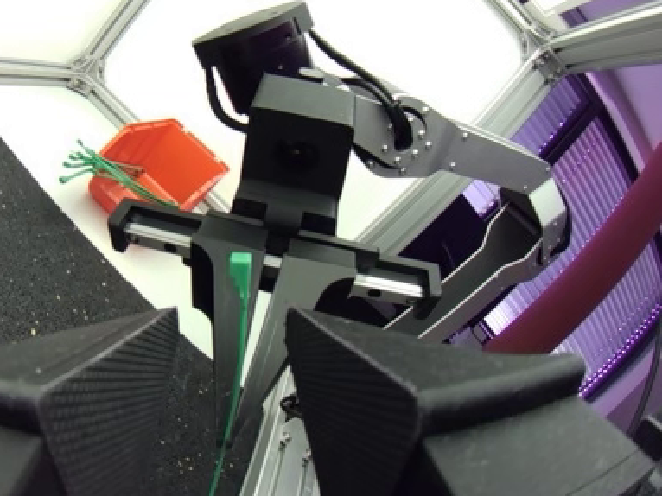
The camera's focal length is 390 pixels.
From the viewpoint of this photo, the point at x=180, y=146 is 0.649 m away.
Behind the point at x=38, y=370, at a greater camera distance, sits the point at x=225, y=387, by 0.089 m.
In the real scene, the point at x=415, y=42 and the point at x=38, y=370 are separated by 0.808 m, point to point.
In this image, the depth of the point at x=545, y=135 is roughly 2.409 m.
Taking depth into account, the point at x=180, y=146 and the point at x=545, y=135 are 2.597 m apart.
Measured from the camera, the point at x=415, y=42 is 0.695 m away.
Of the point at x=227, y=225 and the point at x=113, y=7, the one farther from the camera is the point at x=113, y=7.
